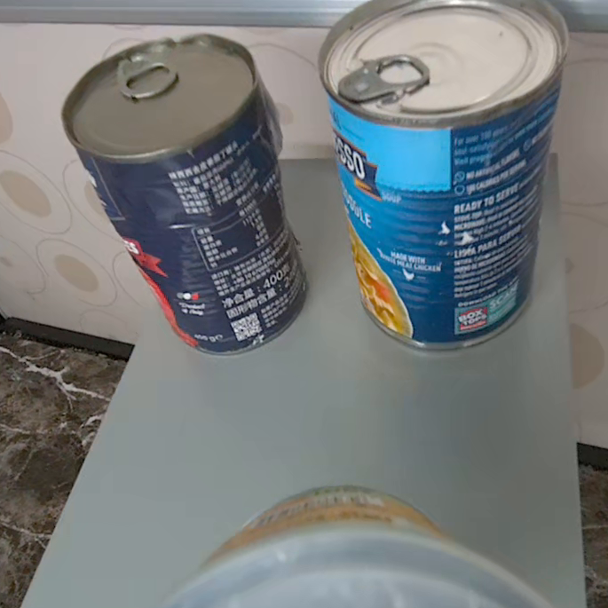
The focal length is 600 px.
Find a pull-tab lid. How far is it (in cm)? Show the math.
Location: (163, 93)
Opposite edges: (63, 121), (254, 75)
Span in pixels = √((254 − 63)² + (121 − 75)²) = 196 px
Physical span ≈ 7.2 cm
Distance from the camera = focal length × physical span ÷ span in pixels = 600 × 7.2 ÷ 196 = 22.0 cm
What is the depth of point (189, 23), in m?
0.39
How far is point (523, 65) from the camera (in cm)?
19.1
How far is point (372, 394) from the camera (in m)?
0.26
